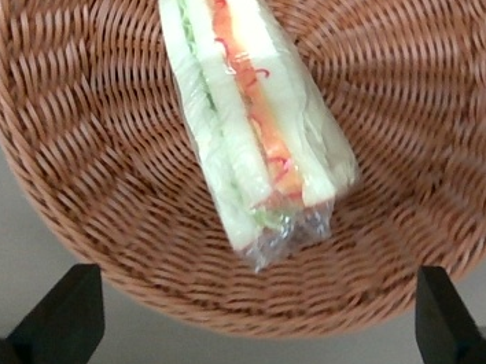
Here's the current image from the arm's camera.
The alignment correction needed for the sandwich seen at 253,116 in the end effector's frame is 0.8 cm left and 3.7 cm up.
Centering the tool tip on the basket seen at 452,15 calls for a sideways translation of 9.5 cm right.
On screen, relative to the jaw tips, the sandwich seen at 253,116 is higher.
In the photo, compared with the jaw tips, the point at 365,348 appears lower.
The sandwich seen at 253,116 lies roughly 7.7 cm from the fingertips.
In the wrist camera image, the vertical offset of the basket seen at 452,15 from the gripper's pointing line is 7.8 cm up.
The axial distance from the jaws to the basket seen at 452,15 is 14.4 cm.
